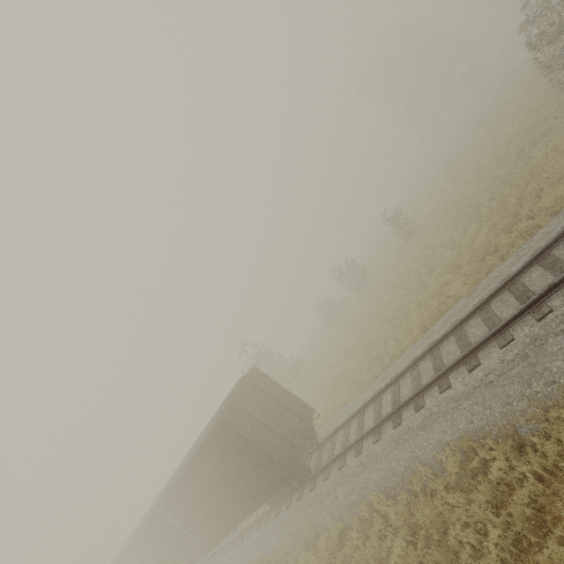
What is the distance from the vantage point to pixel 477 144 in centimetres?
2427

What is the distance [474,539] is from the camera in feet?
18.0

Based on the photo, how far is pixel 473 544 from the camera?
5418 mm

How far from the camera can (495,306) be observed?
8445 mm

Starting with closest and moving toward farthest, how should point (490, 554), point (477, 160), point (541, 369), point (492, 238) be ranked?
point (490, 554), point (541, 369), point (492, 238), point (477, 160)

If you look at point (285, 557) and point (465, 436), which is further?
point (285, 557)

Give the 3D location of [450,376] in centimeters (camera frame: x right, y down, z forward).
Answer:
(496, 278, 829)

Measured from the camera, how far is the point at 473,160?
21.7 metres

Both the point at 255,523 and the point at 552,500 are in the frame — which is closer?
the point at 552,500

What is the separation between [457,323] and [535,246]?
3294mm

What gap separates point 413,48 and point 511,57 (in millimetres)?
12654

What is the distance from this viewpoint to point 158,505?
48.6 feet

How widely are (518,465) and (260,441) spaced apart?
8.38 m

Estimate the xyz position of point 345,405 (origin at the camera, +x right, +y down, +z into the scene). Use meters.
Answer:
(3.46, 6.71, 15.29)

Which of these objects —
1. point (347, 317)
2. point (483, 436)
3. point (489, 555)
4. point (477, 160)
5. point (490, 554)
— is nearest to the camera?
point (489, 555)

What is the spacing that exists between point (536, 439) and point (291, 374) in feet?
71.1

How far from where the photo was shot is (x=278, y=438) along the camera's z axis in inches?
460

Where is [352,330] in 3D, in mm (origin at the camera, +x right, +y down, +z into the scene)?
(5652, 3946, 22750)

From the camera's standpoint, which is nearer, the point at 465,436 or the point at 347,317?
the point at 465,436

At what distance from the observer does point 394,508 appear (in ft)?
25.4

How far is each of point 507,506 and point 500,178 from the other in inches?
600

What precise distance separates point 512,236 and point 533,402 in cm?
631
